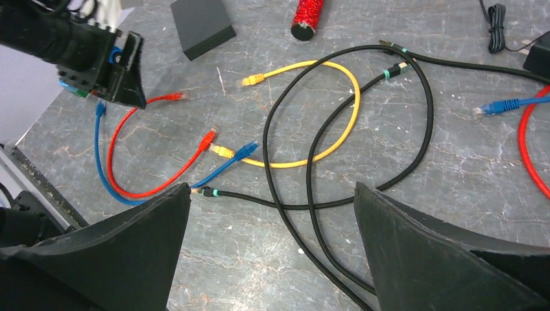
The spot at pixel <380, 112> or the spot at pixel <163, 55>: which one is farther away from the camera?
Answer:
The spot at pixel <163, 55> is further.
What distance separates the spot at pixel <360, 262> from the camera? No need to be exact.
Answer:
303 mm or so.
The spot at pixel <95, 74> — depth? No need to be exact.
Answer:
356 mm from the camera.
